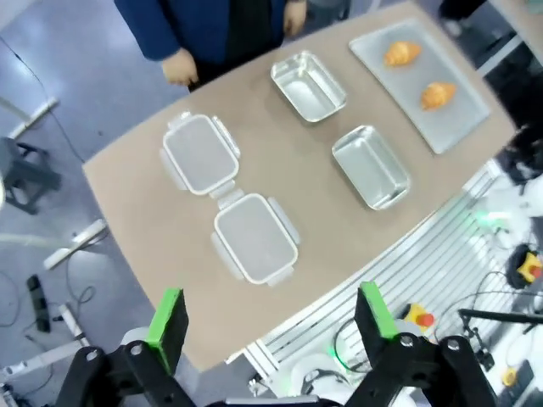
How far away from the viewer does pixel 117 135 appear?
1.645m

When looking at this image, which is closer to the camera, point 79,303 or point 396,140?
point 396,140

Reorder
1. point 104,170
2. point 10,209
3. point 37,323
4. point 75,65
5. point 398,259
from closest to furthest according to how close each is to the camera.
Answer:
1. point 104,170
2. point 398,259
3. point 37,323
4. point 10,209
5. point 75,65

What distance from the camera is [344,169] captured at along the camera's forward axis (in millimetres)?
672

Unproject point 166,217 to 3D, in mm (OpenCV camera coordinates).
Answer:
(-241, 22, 682)

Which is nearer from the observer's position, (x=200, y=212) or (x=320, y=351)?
(x=200, y=212)

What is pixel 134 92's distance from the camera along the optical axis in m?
1.695

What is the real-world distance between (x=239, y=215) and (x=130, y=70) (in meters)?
1.616

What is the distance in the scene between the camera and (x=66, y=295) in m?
1.474

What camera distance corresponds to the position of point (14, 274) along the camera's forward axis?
57.98 inches

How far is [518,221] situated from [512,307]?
32.7cm

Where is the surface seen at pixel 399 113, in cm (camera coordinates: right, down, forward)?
(34.6, -25.7, 75.9)

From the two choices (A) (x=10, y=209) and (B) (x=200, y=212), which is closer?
(B) (x=200, y=212)

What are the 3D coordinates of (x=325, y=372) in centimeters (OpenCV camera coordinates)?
(12.4, 37.9, 63.3)

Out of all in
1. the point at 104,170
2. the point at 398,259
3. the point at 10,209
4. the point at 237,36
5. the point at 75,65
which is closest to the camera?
the point at 104,170

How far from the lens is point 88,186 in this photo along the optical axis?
5.205 feet

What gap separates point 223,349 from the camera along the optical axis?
636 mm

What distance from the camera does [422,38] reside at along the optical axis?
0.814 metres

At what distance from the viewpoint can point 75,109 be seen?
1665 mm

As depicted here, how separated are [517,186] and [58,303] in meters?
2.253

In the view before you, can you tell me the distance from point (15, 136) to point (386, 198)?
2312 millimetres

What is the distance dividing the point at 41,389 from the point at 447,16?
4179 mm

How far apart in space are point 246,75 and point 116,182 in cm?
42.8
